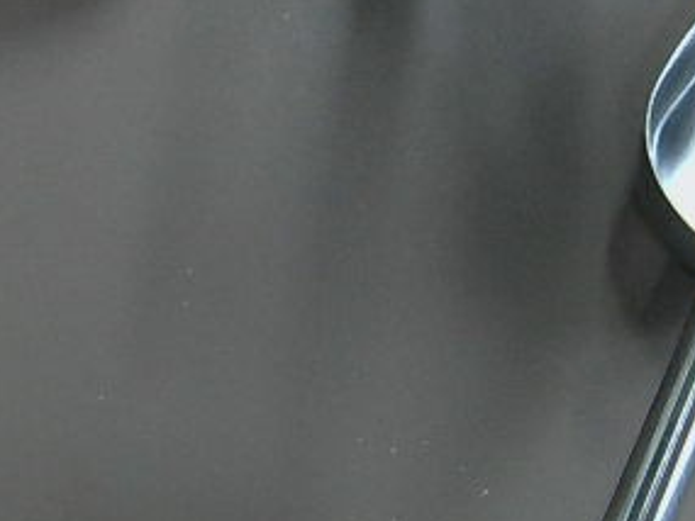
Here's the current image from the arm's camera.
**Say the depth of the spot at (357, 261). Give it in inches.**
About 15.7 in.

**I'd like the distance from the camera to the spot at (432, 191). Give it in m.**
About 0.405 m.

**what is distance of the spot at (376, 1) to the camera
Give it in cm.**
About 41.9 cm.

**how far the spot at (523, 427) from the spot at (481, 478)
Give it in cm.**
About 2.2 cm.

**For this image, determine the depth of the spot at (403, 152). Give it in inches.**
About 16.0 in.

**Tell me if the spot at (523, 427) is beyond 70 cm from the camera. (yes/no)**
No.

